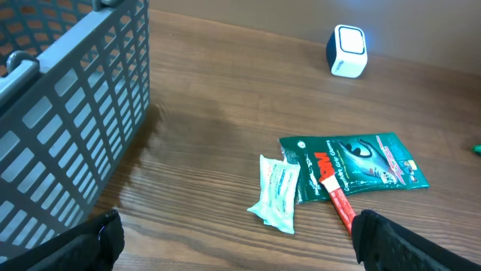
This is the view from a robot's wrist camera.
tool tip to the basket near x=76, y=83 ... 22 centimeters
